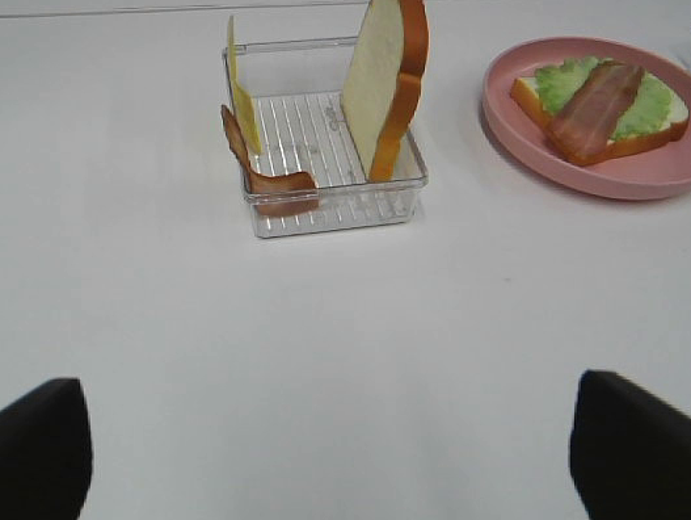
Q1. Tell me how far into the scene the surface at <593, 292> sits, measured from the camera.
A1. 18.5 in

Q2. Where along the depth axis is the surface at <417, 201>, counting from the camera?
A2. 20.4 in

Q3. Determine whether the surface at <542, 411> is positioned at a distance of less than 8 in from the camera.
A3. No

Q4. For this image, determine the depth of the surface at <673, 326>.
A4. 17.9 in

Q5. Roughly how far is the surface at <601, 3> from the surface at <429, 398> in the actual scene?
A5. 22.0 in

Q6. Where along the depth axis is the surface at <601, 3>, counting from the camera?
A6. 29.2 in

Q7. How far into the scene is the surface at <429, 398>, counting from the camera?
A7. 15.9 in

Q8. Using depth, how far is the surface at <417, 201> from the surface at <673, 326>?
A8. 7.9 in

